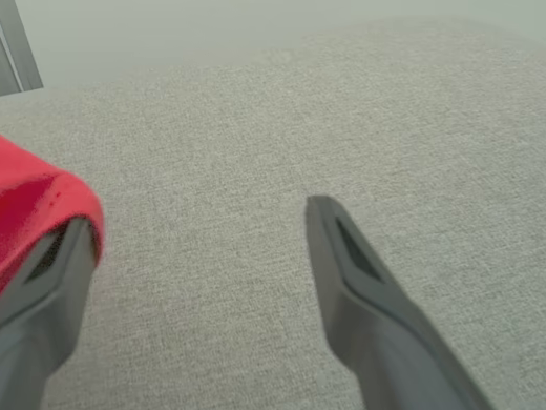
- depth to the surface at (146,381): 21.1 centimeters
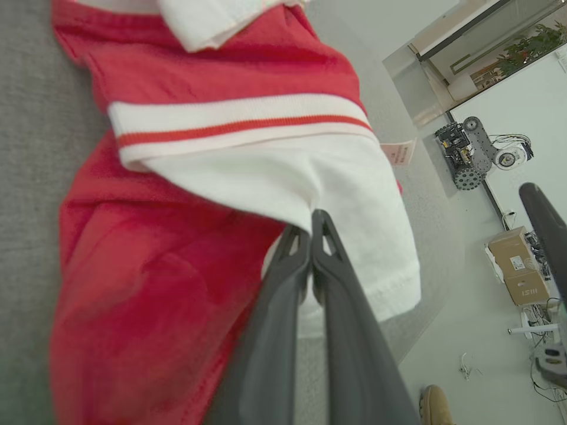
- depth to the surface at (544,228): 15.1 centimeters
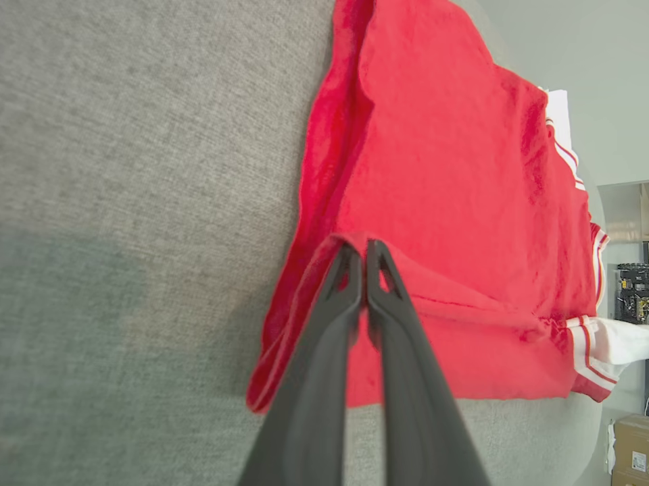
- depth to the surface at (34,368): 8.7 centimeters
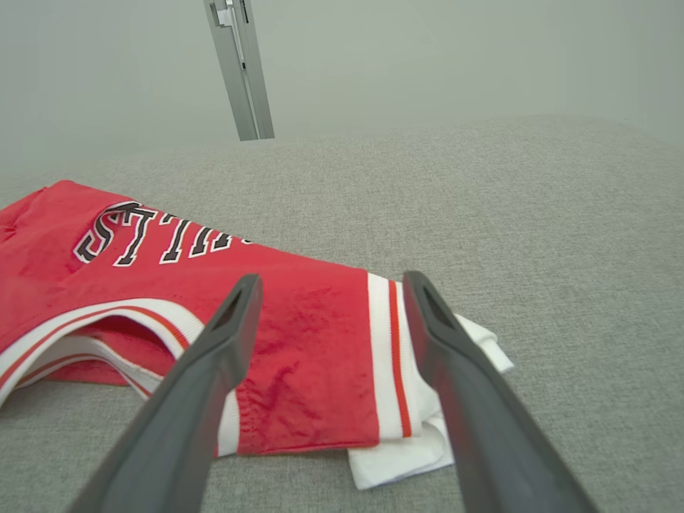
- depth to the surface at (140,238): 24.2 centimeters
